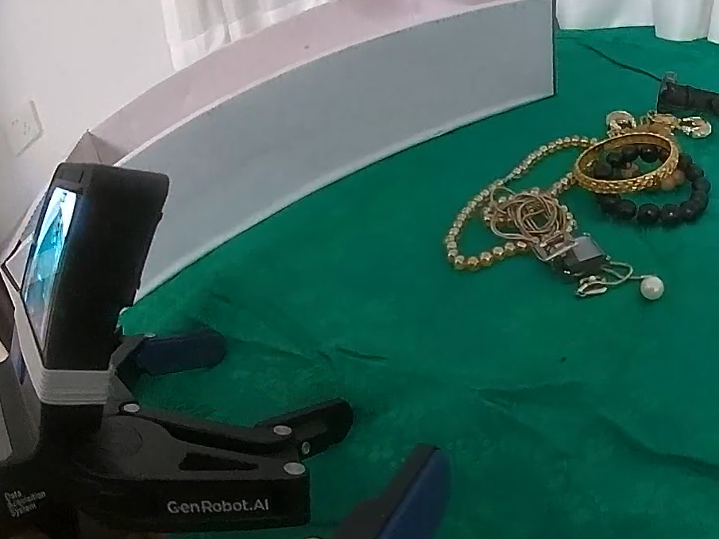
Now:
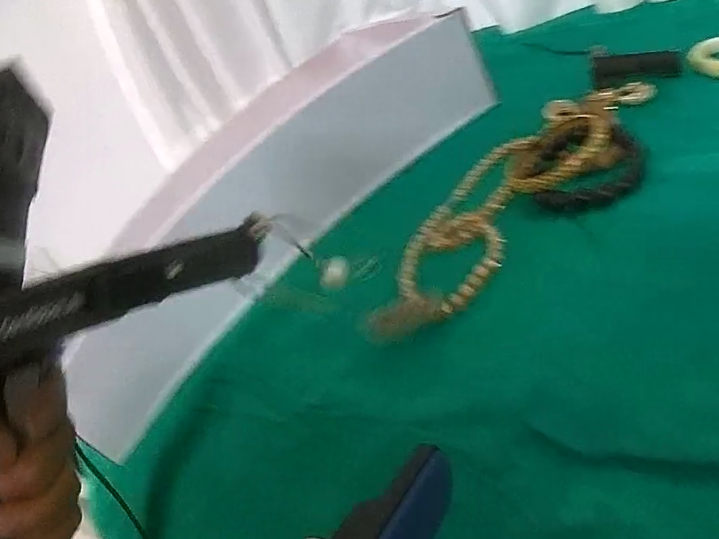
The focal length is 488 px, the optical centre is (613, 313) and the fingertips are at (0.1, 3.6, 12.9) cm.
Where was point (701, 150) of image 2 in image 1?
out of view
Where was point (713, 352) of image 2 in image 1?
out of view
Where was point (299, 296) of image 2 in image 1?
[324, 231]
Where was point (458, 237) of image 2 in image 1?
[517, 215]
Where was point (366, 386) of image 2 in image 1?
[402, 340]
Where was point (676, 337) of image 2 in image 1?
out of view
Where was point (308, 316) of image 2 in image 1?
[334, 253]
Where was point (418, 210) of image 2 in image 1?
[470, 178]
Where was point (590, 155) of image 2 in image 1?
[660, 174]
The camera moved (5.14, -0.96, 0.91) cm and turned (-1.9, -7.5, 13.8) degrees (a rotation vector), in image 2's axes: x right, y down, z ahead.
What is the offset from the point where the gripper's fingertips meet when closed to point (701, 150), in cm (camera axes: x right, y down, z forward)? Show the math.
Same point in image 1: out of view, so can't triangulate
Estimated depth ≈ 25.0 cm
Right of the camera ≈ 4.7 cm
Down from the camera ≈ -8.8 cm
From the fingertips = (right, down, depth) − fingertips = (4.7, -8.8, 25.0) − (0.1, 3.6, 12.9) = (4.6, -12.4, 12.1) cm
Would closing now pinch that exact spot? no
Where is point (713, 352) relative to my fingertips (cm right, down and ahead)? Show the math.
Same point in image 1: out of view, so can't triangulate
Estimated depth ≈ 16.5 cm
Right of the camera = (x − centre x) × depth ÷ focal length = (713 − 613) × 16.5 ÷ 488 = 3.4 cm
Down from the camera = (y − centre y) × depth ÷ focal length = (352 − 313) × 16.5 ÷ 488 = 1.3 cm
From the fingertips = (right, down, depth) − fingertips = (3.4, 1.3, 16.5) − (0.1, 3.6, 12.9) = (3.3, -2.3, 3.6) cm
Would closing now pinch that exact spot? no
